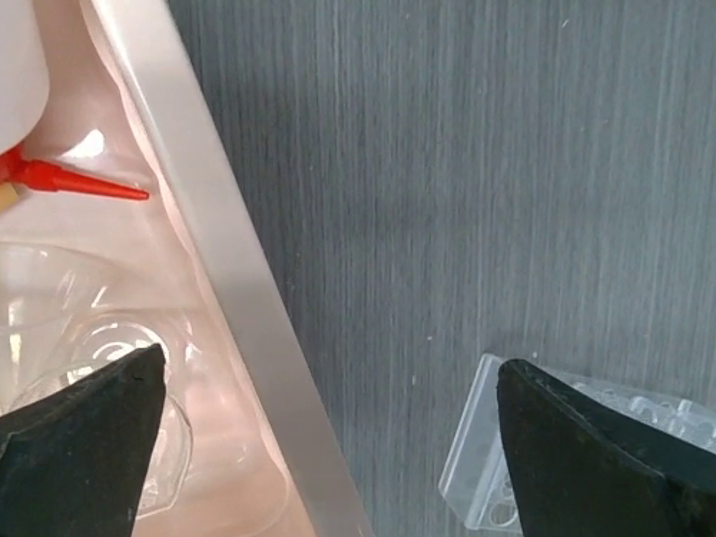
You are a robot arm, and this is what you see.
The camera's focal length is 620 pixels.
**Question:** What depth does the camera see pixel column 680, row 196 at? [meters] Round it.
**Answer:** 0.32 m

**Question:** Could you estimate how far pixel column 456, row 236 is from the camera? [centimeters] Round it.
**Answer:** 29 cm

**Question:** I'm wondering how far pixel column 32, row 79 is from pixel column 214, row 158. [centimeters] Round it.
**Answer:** 10 cm

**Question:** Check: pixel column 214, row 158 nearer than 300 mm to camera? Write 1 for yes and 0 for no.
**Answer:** 1

